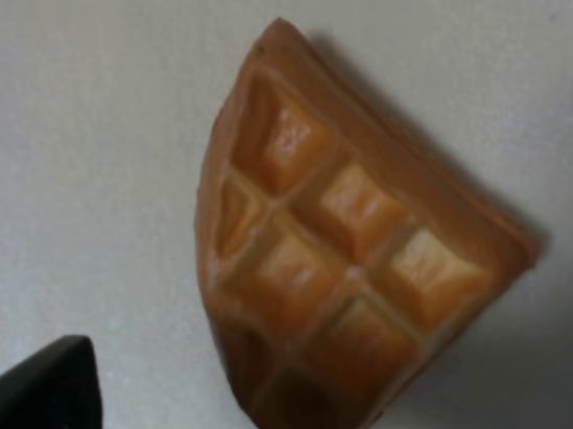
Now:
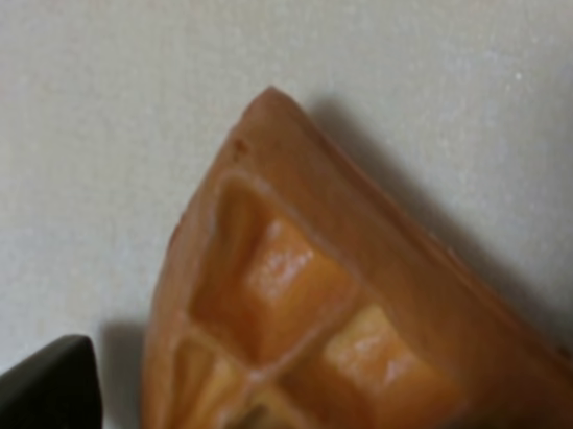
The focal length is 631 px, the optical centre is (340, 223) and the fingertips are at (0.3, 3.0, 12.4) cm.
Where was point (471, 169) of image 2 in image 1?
[422, 82]
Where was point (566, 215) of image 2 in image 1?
[491, 113]
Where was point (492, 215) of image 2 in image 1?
[438, 115]
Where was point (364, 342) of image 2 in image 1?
[347, 192]
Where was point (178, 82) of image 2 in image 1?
[213, 20]
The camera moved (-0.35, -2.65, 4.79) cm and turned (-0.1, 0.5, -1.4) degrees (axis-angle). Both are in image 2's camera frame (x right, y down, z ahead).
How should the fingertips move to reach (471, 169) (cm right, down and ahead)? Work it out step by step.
Same point in image 1: (422, 82)
Lens distortion: small
With the camera's turn undone = (422, 82) rotated by (0.1, -0.5, 1.4) degrees = (420, 83)
Parallax in y = 83 - 169 = -86 px
Pixels from centre = 83 - 223 = -140 px
Depth = (focal length * move down - pixels from centre * move ahead) / parallax = (631 * (-2.65) - (-140) * 4.79) / (-86) = (-1672.15 - (-670.6)) / (-86) = -1001.55 / (-86) = 11.6 cm
Right of the camera = (x - centre x) * depth / focal length = (471 - 340) * 11.6 / 631 = 2.4 cm
Down from the camera = (y - centre y) * depth / focal length = (169 - 223) * 11.6 / 631 = -1.0 cm
Offset = (right, down, depth) - fingertips = (2.4, -1.0, 11.6) - (0.3, 3.0, 12.4) = (2.1, -4.0, -0.8) cm
If I closed now, would that point be between the fingertips? no
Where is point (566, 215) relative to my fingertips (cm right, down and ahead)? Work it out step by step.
Same point in image 1: (491, 113)
Lens distortion: small
With the camera's turn undone = (491, 113) rotated by (0.1, -0.5, 1.4) degrees = (488, 116)
Parallax in y = 116 - 215 = -99 px
Pixels from centre = 116 - 223 = -107 px
Depth = (focal length * move down - pixels from centre * move ahead) / parallax = (631 * (-2.65) - (-107) * 4.79) / (-99) = (-1672.15 - (-512.53)) / (-99) = -1159.62 / (-99) = 11.7 cm
Right of the camera = (x - centre x) * depth / focal length = (566 - 340) * 11.7 / 631 = 4.2 cm
Down from the camera = (y - centre y) * depth / focal length = (215 - 223) * 11.7 / 631 = -0.1 cm
Offset = (right, down, depth) - fingertips = (4.2, -0.1, 11.7) - (0.3, 3.0, 12.4) = (3.9, -3.1, -0.7) cm
If I closed now, would that point be between the fingertips? no
